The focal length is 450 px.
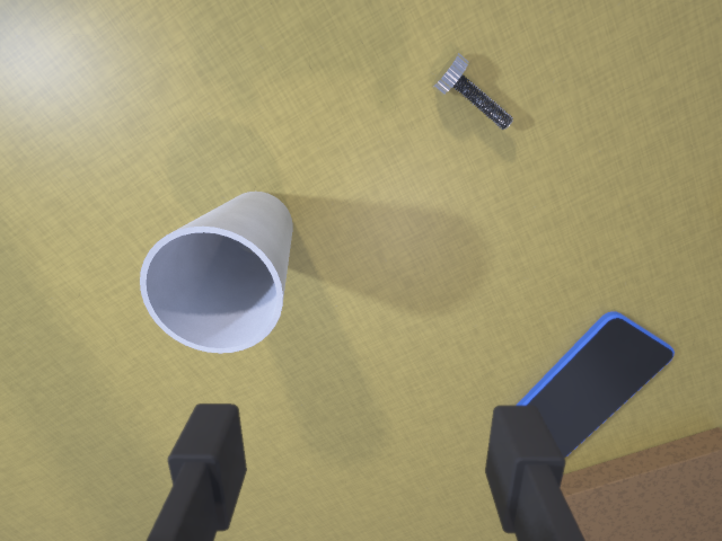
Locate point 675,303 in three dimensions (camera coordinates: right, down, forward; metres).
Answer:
(0.243, 0.026, 0.345)

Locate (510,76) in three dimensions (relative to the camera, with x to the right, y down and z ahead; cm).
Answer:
(9.4, -12.2, 28.0)

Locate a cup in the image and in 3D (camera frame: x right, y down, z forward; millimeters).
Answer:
[221,275], at (-89, 3, 286)

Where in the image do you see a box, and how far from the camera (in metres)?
[652, 493], 0.397 metres

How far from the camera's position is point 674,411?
0.388 metres

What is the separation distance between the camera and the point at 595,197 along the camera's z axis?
0.311 metres

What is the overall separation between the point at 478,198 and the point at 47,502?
491 millimetres

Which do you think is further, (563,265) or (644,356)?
(644,356)

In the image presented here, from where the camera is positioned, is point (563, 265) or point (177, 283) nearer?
point (177, 283)

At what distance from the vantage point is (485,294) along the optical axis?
342 mm

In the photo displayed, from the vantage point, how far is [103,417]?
391 millimetres

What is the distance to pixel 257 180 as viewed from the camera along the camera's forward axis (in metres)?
0.306

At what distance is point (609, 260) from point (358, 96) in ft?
0.716

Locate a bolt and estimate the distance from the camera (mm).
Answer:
[469,91], 268 mm

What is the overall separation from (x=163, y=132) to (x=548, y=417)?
1.223ft

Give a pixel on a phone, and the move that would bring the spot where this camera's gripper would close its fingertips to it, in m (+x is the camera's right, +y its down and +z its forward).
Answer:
(597, 378), offset (0.192, 0.044, 0.248)

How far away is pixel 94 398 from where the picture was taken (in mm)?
382

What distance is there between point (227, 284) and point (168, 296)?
4.9cm

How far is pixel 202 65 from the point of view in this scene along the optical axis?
277 mm

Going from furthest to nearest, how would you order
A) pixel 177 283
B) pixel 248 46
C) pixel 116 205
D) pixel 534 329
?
pixel 534 329, pixel 116 205, pixel 248 46, pixel 177 283

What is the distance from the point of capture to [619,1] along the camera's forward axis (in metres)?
0.263
